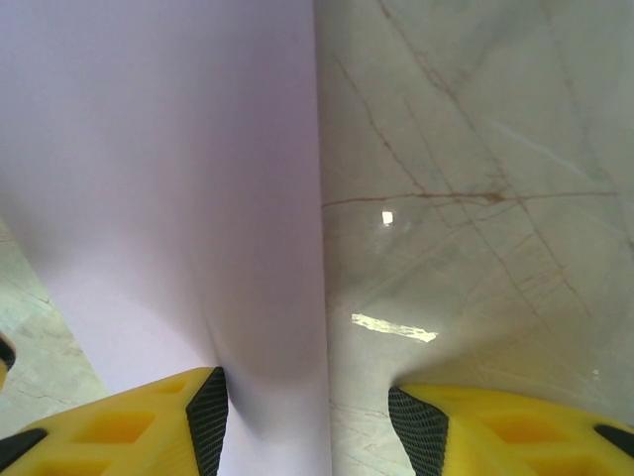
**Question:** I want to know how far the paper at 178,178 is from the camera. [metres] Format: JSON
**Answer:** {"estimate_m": 0.071}

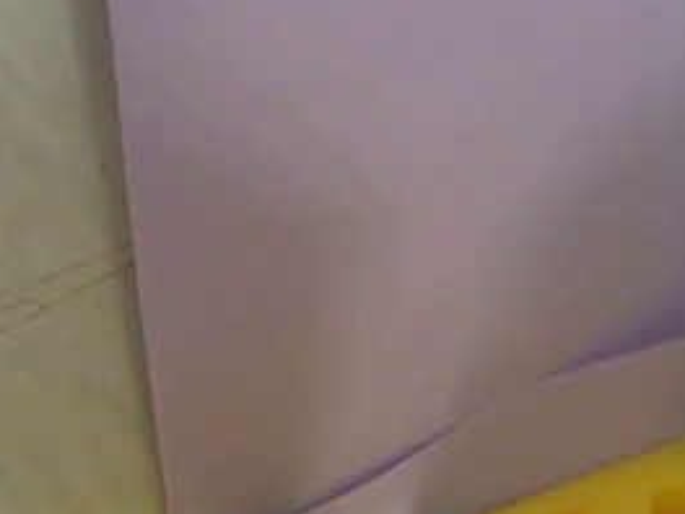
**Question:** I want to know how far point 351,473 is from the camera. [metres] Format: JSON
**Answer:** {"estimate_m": 0.095}

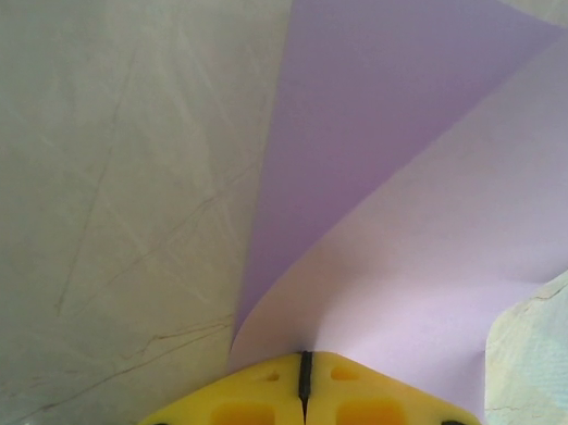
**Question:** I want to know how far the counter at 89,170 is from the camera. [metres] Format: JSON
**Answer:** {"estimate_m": 0.052}

